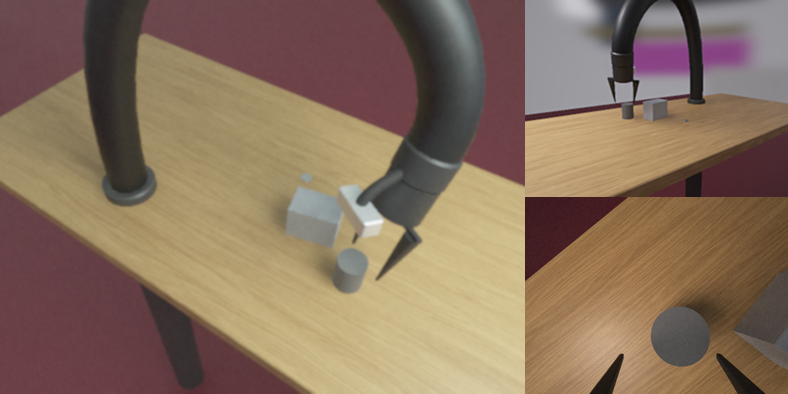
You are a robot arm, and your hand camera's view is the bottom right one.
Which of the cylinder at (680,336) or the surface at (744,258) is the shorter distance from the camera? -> The cylinder at (680,336)
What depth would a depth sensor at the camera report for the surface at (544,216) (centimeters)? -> 129.5 centimeters
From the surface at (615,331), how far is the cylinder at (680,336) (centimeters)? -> 8.9 centimeters
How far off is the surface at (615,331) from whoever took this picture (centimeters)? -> 16.4 centimeters
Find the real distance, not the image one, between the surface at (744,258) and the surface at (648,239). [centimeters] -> 11.2 centimeters
